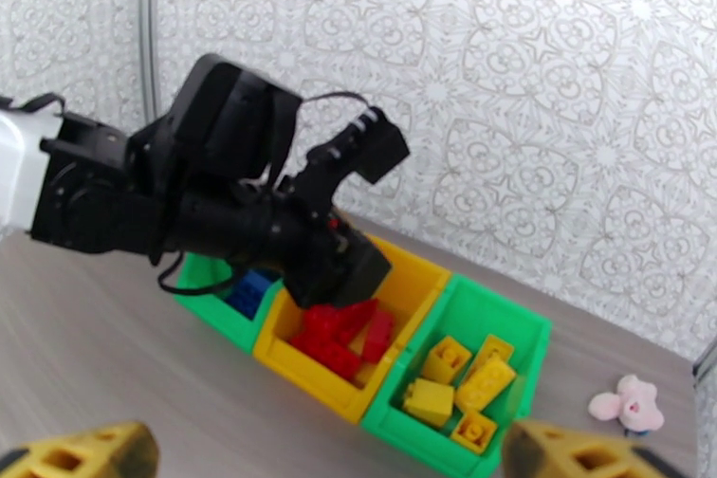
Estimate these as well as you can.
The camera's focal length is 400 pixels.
Input: To put a marker next to the yellow brick at <494, 376> on the side farthest from the red lego at <378, 340>, should it go on the right or left of the yellow brick at <494, 376> in the photo?
Options: left | right
Output: right
Input: To tow the yellow brick at <494, 376> toward the nearer side edge of the picture, do you pull it left?
Options: yes | no
Output: no
Input: To close the horizontal gap between the red lego at <378, 340> and the gripper by moving only the red lego at <378, 340>, should it be shifted left or right?
Options: left | right
Output: left
